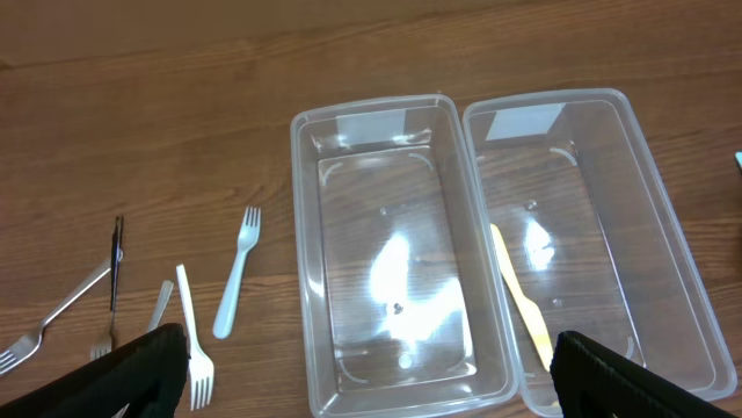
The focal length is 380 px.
Which way, and how far, should the hand shift sideways to be centered on the cream knife at (529, 309) (centimetres)? Return JSON. Positive means left.

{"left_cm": -18.1}

Robot, is the white plastic fork at (248, 236) under 17 cm from your finger tips? Return JSON.

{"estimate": false}

What offset, measured in the gripper's frame, separates the fingertips from the container at (410, 347) (centimetres)? Return JSON. Count left and up and forward as positive.

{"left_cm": -4.4, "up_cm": -25.8, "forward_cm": 24.6}

Project the fingertip-to-cream knife at (529, 309) vector onto the approach axis: how long is it (centimetres)? Return JSON.

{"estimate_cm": 26.9}

